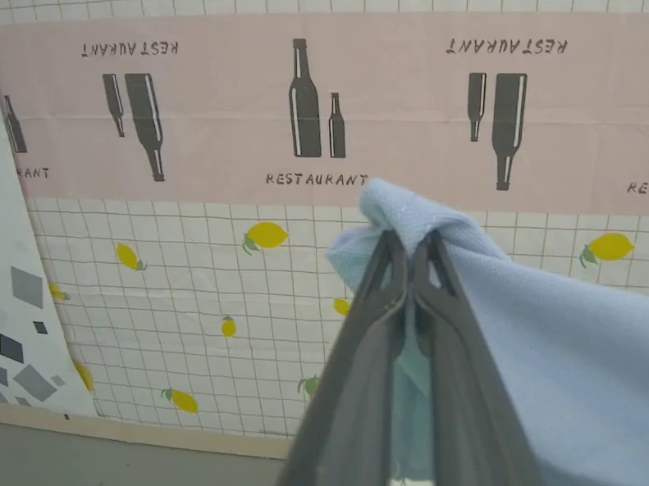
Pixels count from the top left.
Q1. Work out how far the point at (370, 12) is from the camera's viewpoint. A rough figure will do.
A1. 549 mm

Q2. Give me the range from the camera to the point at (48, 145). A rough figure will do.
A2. 758 mm

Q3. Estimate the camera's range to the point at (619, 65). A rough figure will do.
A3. 494 mm

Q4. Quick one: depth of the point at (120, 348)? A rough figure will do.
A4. 919 mm

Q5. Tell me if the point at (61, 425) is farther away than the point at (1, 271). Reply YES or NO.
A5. YES

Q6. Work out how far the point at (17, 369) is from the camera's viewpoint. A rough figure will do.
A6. 1019 mm

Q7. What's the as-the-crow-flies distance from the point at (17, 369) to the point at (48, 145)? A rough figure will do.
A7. 564 mm

